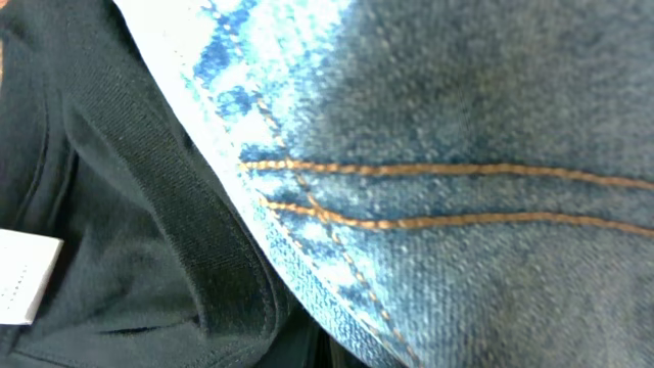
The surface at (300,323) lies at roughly 2.7 inches from the camera.
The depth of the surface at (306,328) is 2.6 inches.
